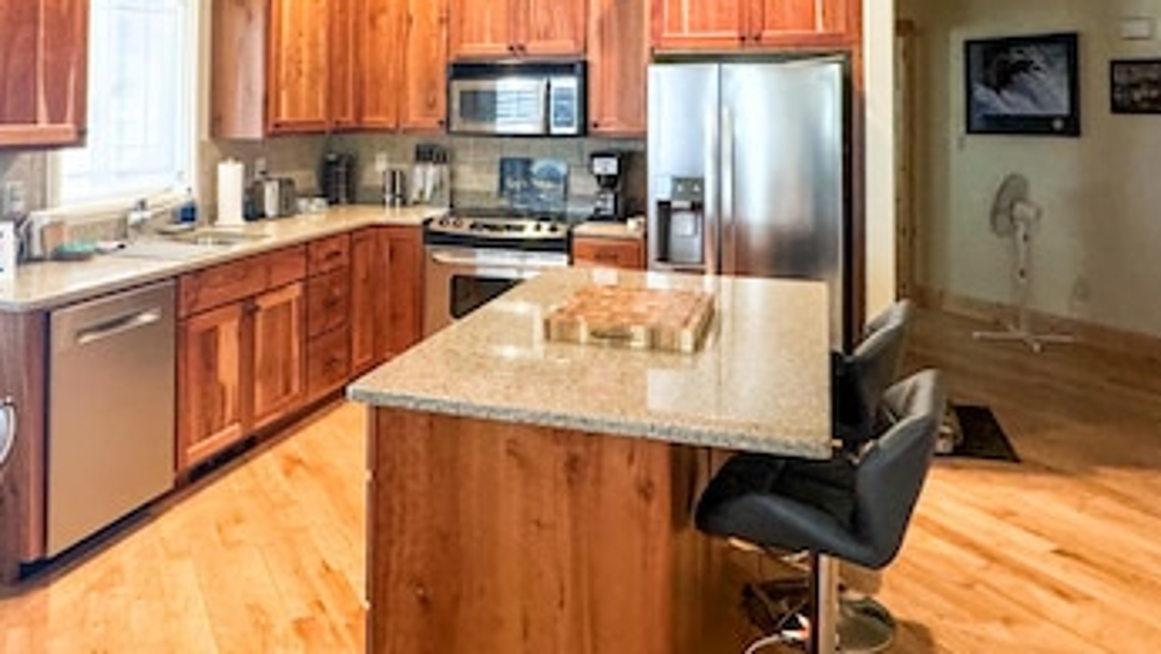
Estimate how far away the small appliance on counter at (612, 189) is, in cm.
548.0
